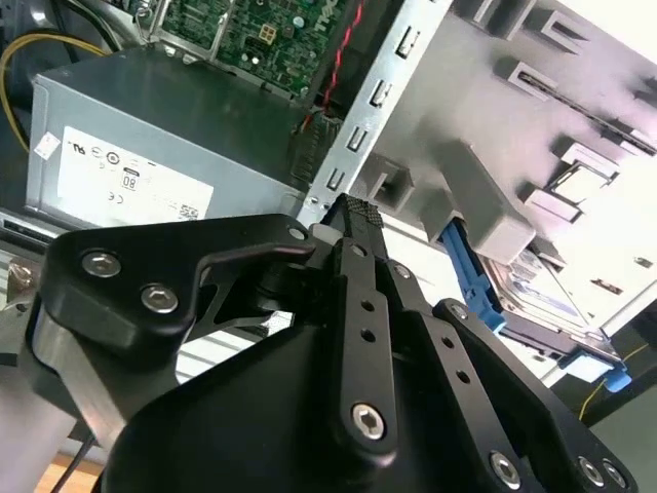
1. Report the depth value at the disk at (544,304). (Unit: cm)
It's 28.6 cm away.
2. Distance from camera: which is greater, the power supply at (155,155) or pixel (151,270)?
The power supply at (155,155) is further away.
